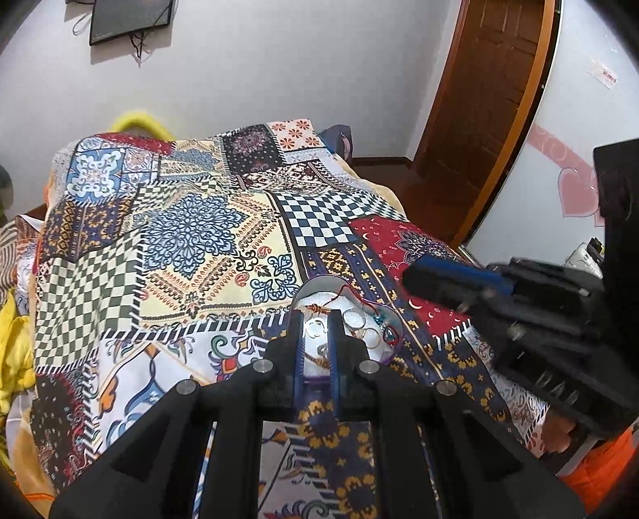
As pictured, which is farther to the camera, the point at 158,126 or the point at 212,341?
the point at 158,126

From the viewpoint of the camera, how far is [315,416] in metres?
0.17

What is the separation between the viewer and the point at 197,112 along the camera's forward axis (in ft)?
3.31

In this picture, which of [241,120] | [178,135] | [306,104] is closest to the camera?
[178,135]

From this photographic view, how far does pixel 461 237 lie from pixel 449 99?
46.81 inches

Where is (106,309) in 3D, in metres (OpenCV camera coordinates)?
(-0.202, 0.049, 0.170)

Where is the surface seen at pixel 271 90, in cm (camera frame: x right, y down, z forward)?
(-25.9, -91.3, 112.4)

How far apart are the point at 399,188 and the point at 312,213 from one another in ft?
5.39

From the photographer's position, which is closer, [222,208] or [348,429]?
[348,429]

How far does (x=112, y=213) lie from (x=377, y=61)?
1683 mm

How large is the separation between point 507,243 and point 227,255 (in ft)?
3.92

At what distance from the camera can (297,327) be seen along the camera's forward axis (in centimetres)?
10.5

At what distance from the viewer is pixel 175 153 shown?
0.52 meters

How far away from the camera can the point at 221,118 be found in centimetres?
110.4

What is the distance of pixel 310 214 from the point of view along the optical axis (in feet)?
1.07

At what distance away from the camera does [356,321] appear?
0.22 metres

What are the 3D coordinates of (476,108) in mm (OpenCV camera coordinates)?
(1123, -1068, 1295)

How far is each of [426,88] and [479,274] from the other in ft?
7.01

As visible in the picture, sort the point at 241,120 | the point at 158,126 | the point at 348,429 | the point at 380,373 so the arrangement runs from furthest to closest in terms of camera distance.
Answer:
the point at 241,120, the point at 158,126, the point at 348,429, the point at 380,373

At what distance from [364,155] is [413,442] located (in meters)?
2.01

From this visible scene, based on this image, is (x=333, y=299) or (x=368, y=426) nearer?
(x=368, y=426)

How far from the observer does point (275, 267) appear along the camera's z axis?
26.0 cm

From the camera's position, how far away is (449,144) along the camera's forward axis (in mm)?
1622
